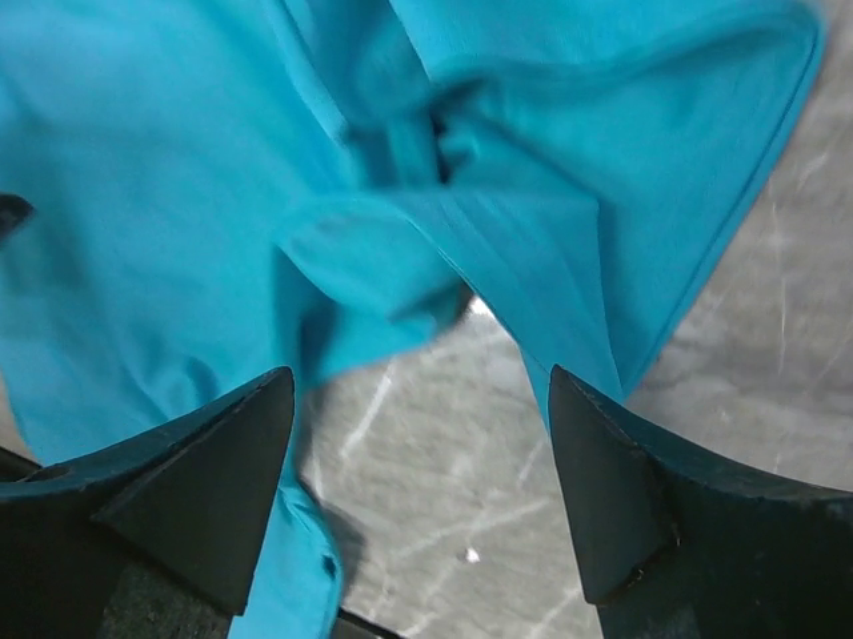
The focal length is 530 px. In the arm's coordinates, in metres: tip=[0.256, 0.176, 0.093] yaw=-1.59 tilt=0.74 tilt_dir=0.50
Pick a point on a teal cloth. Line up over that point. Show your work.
Teal cloth: pixel (268, 183)
Spot straight below the gripper: (505, 318)
Offset right in the picture ≈ -0.114 m
Offset up in the picture ≈ 0.056 m
Picture right, in the arm's axes = (cos(yaw), sin(yaw)) = (cos(-1.59), sin(-1.59)) = (-0.019, -1.000)
Picture up, in the arm's axes = (-sin(yaw), cos(yaw)) = (1.000, -0.019)
Move = offset right × picture right + offset up × picture up = -0.114 × (-0.019, -1.000) + 0.056 × (1.000, -0.019) = (0.058, 0.113) m
Goal = tip + move = (0.256, 0.176) + (0.058, 0.113) = (0.314, 0.289) m
Distance to move = √(0.058² + 0.113²) = 0.127 m
Already lined up (within 0.02 m)? 0.127 ≥ 0.02, so no
